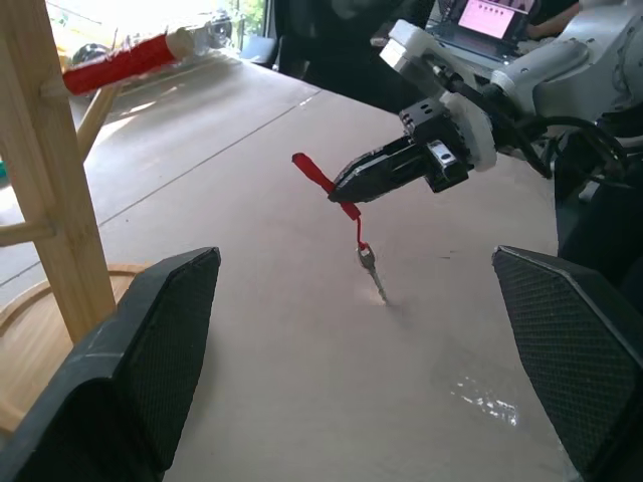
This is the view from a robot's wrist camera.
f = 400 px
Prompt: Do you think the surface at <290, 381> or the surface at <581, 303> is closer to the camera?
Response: surface at <581, 303>

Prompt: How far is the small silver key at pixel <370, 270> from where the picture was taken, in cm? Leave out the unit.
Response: 34.1

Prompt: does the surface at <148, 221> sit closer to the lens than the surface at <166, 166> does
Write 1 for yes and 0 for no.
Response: 1

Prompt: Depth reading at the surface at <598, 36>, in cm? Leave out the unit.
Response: 24.6

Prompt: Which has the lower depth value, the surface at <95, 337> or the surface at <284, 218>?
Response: surface at <95, 337>

